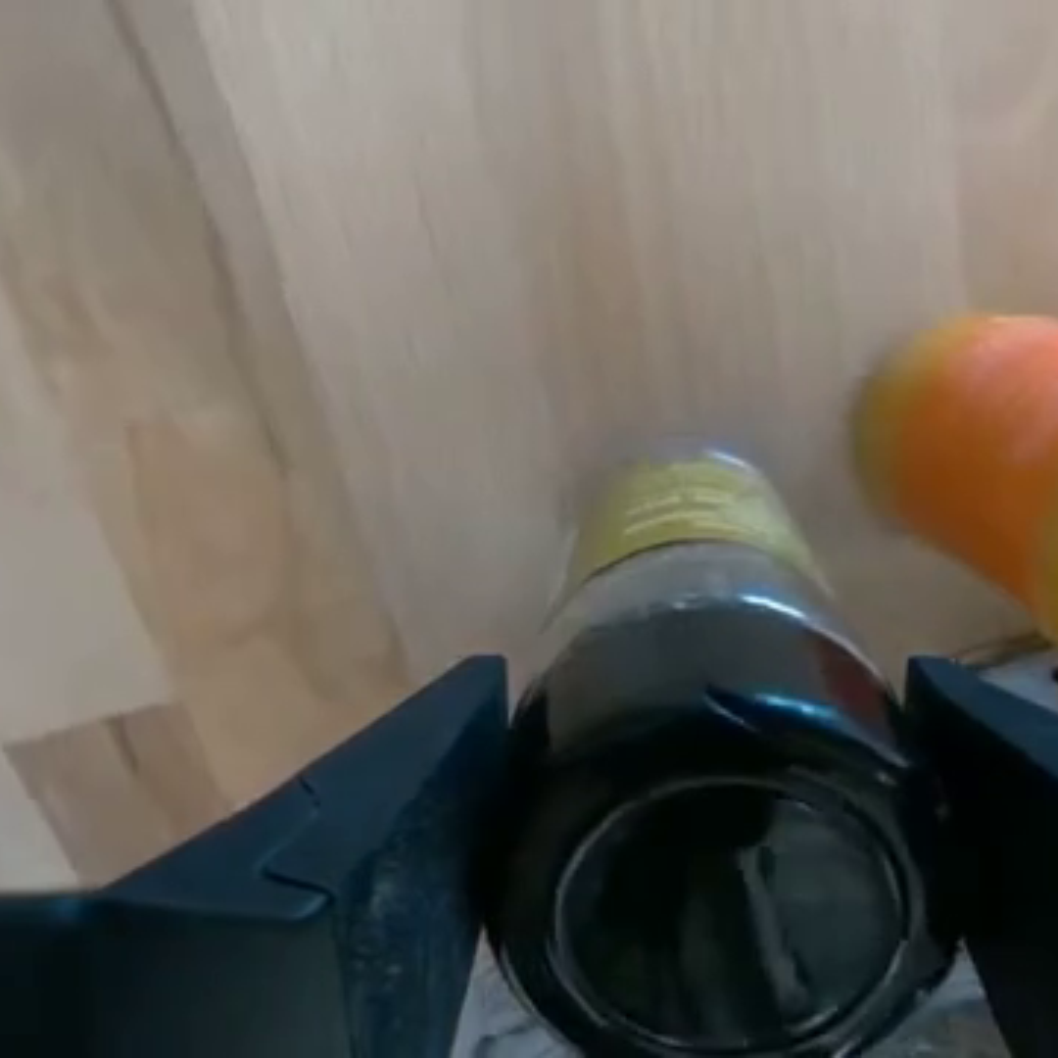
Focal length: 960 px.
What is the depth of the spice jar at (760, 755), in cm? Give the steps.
True span ≈ 3.4 cm
Edges: (518, 755), (912, 755)
Span in the image = 912 - 518 = 394 px
Distance = focal length * true span / span in the image = 960 * 3.4 / 394 = 8.3 cm
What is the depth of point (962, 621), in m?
0.206
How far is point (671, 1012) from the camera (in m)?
0.082
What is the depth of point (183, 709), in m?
0.237
